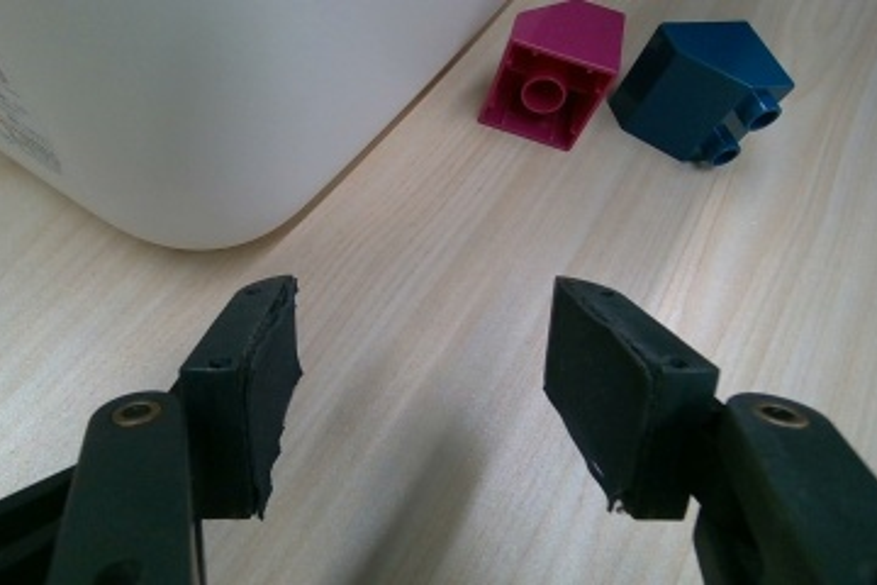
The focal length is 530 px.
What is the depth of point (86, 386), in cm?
12.0
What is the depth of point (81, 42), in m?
0.074
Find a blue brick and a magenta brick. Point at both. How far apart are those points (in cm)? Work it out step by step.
Blue brick: pixel (697, 91), depth ≈ 16.0 cm
Magenta brick: pixel (554, 76), depth ≈ 15.1 cm
Difference in the image plane ≈ 4.7 cm
Depth difference = 16.0 - 15.1 = 0.9 cm
Total distance = sqrt(difference in the image plane^2 + depth difference^2) = sqrt(4.7^2 + 0.9^2) = 4.8 cm
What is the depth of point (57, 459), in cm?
11.2
